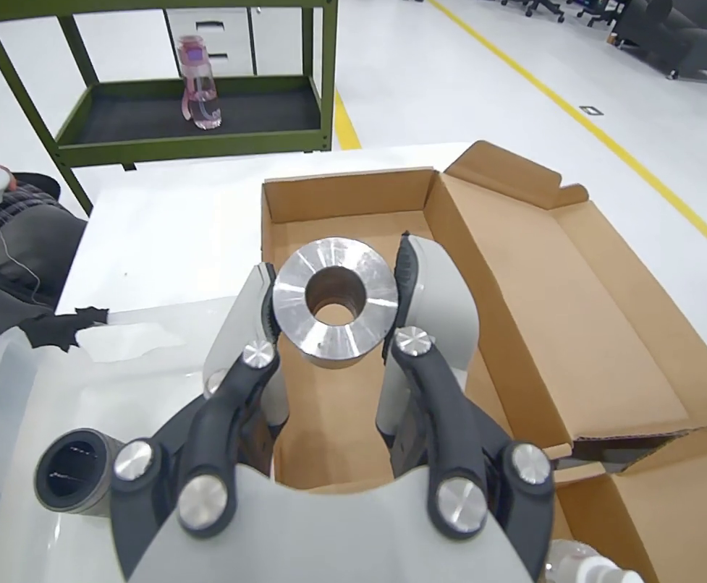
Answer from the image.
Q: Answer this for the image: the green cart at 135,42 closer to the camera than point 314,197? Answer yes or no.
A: no
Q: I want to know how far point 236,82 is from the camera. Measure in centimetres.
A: about 98.3 cm
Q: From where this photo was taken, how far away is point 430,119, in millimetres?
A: about 1742 mm
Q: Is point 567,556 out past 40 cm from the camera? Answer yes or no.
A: no
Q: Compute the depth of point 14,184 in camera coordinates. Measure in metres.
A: about 0.499 m
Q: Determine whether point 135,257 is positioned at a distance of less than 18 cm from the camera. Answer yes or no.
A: no
